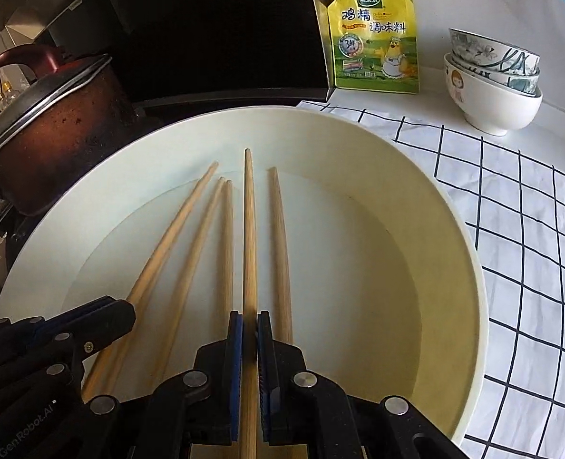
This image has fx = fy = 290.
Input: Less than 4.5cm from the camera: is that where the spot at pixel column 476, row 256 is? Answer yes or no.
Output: no
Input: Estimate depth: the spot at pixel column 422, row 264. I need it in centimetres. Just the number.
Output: 14.7
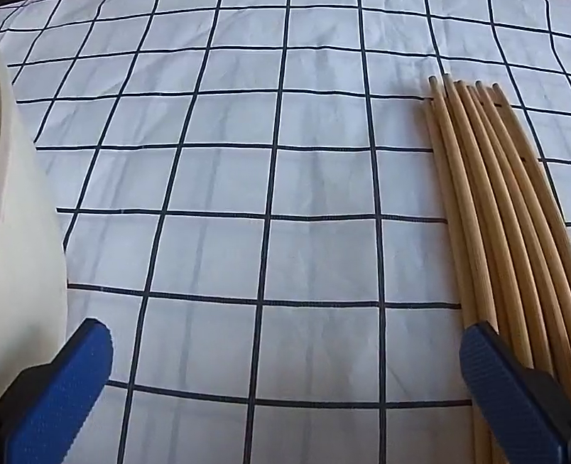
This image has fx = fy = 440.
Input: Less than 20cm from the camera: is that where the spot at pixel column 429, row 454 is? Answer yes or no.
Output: yes
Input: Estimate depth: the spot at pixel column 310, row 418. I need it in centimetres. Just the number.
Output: 14.5
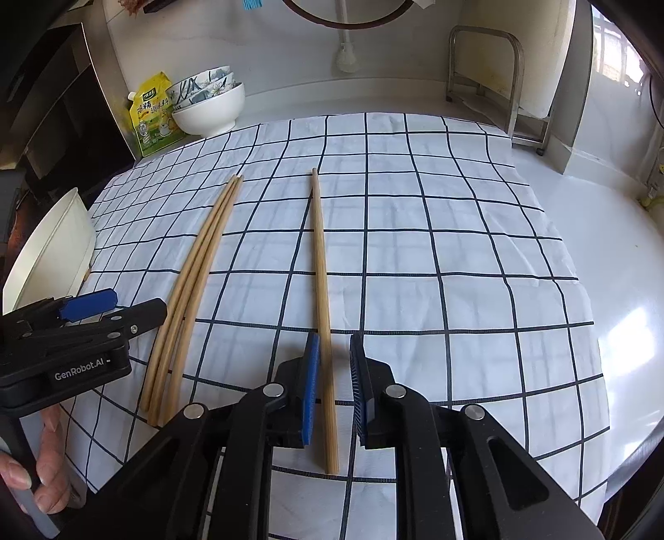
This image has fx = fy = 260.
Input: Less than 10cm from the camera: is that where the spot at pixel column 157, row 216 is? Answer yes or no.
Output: no
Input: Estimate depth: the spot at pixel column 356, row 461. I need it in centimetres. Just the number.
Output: 9.8
